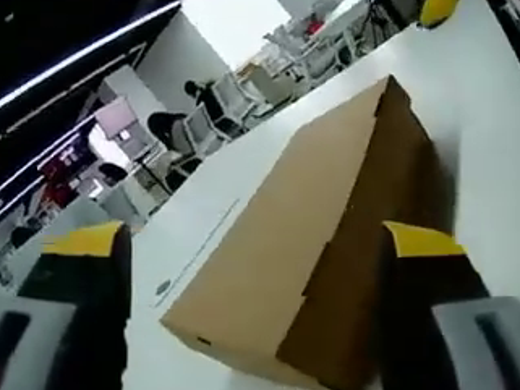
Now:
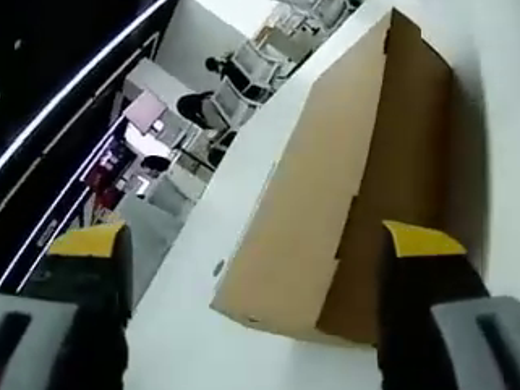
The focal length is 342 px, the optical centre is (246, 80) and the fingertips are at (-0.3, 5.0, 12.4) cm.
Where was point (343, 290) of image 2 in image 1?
[306, 326]
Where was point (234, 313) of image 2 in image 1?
[184, 331]
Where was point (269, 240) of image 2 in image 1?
[232, 269]
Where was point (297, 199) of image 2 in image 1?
[266, 236]
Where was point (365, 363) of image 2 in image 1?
out of view
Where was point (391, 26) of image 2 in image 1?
[385, 92]
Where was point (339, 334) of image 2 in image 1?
[297, 367]
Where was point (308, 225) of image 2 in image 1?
[276, 261]
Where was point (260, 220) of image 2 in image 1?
[224, 249]
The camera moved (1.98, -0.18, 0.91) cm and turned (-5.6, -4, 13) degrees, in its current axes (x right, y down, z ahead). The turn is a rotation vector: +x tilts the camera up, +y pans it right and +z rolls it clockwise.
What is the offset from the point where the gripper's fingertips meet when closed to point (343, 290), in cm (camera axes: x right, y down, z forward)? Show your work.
In image 1: (306, 326)
Lens distortion: too large to triangulate
Depth ≈ 15.0 cm
Right of the camera ≈ 5.1 cm
Down from the camera ≈ 11.0 cm
From the fingertips = (right, down, depth) - fingertips = (5.1, 11.0, 15.0) - (-0.3, 5.0, 12.4) = (5.4, 6.0, 2.6) cm
If I closed now, would that point be between the fingertips? no
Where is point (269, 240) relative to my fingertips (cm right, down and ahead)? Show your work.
In image 1: (232, 269)
Lens distortion: large, but it has little effect on this depth
With the camera's turn undone = (232, 269) rotated by (5.6, 4, -13) degrees = (293, 224)
Shift in x = 293 - 269 = 24 px
Pixels from centre = 293 - 246 = 47 px
Depth = (focal length · move right - pixels from centre · move ahead) / shift = (342 · 1.98 - 47 · 0.91) / 24 = (677.16 - 42.77) / 24 = 634.39 / 24 = 26.4 cm
Right of the camera ≈ 1.9 cm
Down from the camera ≈ 13.4 cm
From the fingertips = (right, down, depth) - fingertips = (1.9, 13.4, 26.4) - (-0.3, 5.0, 12.4) = (2.2, 8.4, 14.0) cm
If I closed now, would that point be between the fingertips? no
